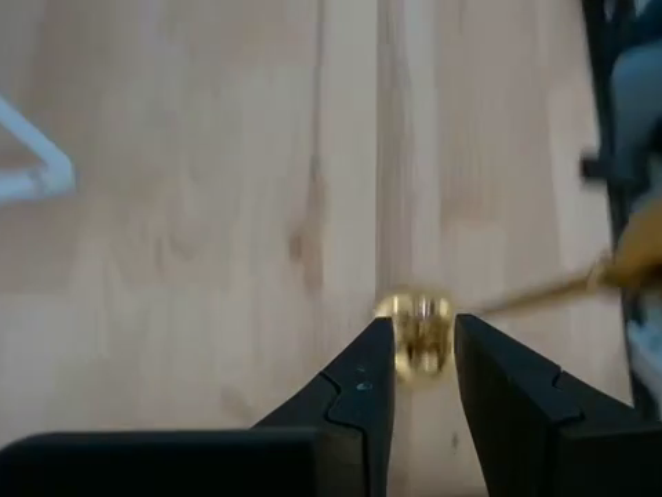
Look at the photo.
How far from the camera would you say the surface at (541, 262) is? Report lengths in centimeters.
About 33 cm.

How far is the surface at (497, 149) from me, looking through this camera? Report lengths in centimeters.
Estimated at 35 cm.

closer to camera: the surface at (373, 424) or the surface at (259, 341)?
The surface at (373, 424) is the nearer one.

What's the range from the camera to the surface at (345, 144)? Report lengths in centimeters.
I'd say 33 cm.

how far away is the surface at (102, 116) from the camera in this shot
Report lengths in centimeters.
Roughly 32 cm.

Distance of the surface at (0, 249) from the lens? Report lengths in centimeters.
Approximately 30 cm.

